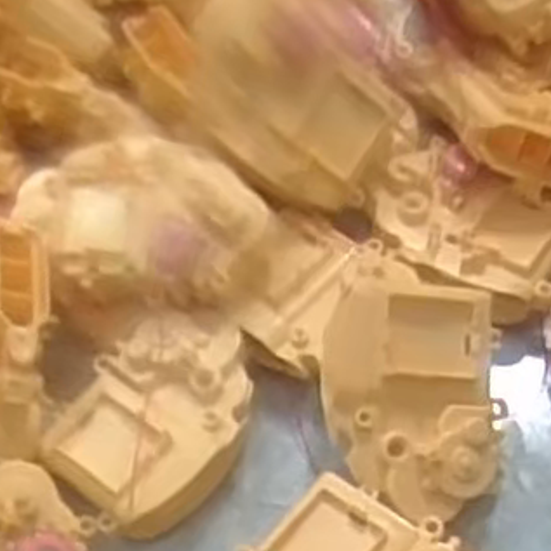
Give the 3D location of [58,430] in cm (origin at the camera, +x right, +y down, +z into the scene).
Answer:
(-9.3, 6.6, 47.7)

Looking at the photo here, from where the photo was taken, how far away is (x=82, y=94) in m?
0.536

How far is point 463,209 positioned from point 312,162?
0.074m

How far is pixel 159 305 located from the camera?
1.634 ft

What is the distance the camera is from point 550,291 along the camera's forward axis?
49.9 centimetres

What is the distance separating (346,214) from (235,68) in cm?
8.2

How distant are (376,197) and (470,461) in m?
0.143

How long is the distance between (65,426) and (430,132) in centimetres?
23.7

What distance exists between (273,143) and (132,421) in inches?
5.46

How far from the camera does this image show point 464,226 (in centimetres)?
51.0

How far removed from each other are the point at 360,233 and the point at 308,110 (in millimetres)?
60

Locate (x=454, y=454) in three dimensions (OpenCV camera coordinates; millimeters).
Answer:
(71, 71, 443)

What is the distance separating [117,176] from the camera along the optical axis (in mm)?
509

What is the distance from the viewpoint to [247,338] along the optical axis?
19.64 inches

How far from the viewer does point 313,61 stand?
0.510 m

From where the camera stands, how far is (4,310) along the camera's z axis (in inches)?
18.67

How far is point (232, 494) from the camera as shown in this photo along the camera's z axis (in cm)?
48.5

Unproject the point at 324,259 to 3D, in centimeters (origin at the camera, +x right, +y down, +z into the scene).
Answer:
(2.2, -0.7, 51.5)
